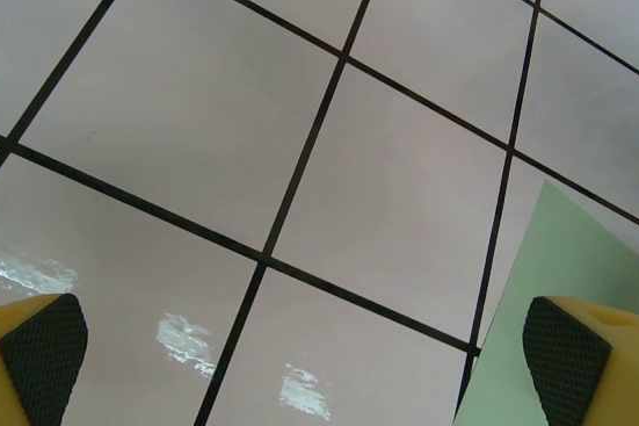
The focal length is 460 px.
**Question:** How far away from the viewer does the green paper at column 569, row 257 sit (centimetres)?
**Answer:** Roughly 22.8 centimetres

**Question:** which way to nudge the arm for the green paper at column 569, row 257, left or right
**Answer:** Right

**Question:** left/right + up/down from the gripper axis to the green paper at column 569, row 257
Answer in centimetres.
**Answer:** Right: 13.4 centimetres / down: 7.7 centimetres

